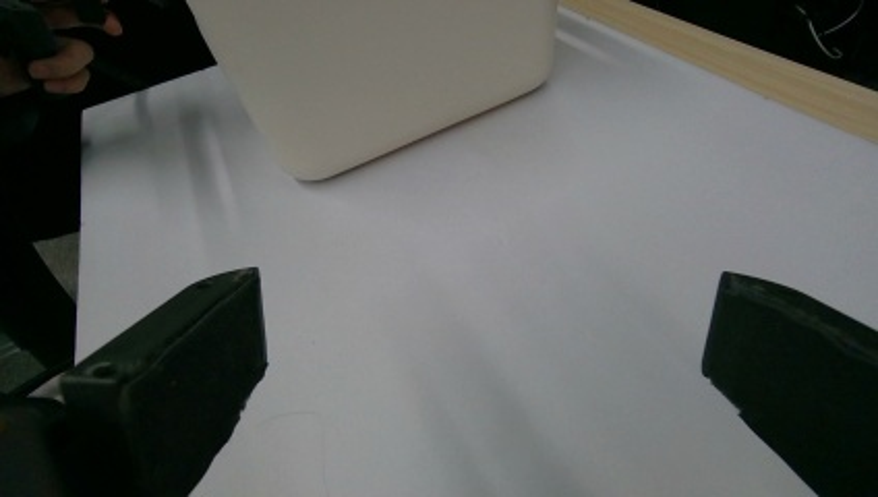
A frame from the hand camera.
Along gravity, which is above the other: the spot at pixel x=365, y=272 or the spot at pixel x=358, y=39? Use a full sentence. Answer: The one that's higher is the spot at pixel x=358, y=39.
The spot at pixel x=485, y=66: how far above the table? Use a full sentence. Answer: Measured up from the table, the spot at pixel x=485, y=66 is at 4.7 centimetres.
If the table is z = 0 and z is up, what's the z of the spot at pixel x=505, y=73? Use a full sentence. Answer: Relative to the table, the height of the spot at pixel x=505, y=73 is 3.4 centimetres.
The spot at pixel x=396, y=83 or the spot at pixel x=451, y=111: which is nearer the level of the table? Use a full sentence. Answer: Of the spot at pixel x=396, y=83 and the spot at pixel x=451, y=111, the spot at pixel x=451, y=111 is lower.
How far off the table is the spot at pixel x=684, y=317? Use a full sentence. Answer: The spot at pixel x=684, y=317 is 0.0 centimetres above the table.
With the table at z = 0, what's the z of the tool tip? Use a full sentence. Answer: The tool tip's height over the table is 12.3 centimetres.
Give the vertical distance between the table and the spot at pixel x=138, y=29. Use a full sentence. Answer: Relative to the table, the height of the spot at pixel x=138, y=29 is 5.9 centimetres.
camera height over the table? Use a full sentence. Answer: The lens's height over the table is 21.2 centimetres.
